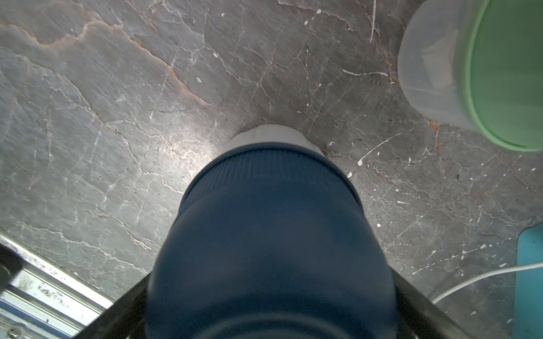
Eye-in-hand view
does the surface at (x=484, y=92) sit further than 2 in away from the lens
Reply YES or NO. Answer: YES
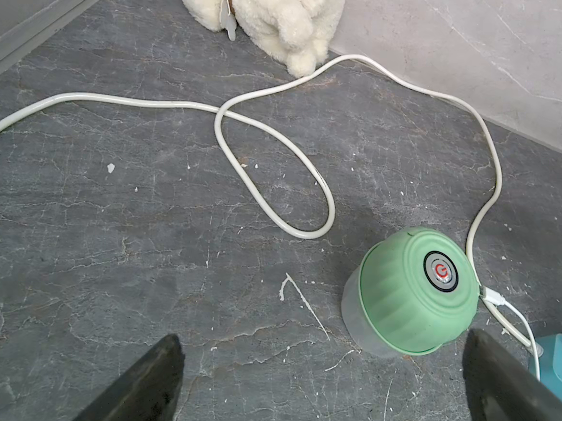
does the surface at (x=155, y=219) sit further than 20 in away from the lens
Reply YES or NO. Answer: NO
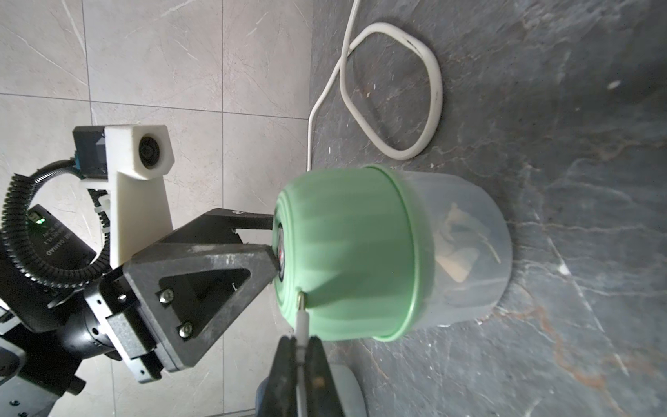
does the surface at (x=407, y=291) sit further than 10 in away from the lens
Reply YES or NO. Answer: NO
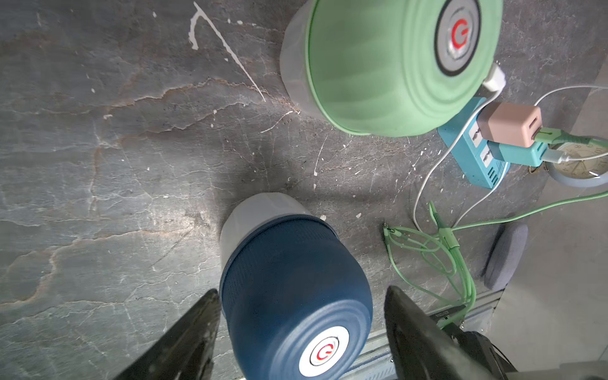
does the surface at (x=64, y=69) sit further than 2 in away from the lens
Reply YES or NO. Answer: YES
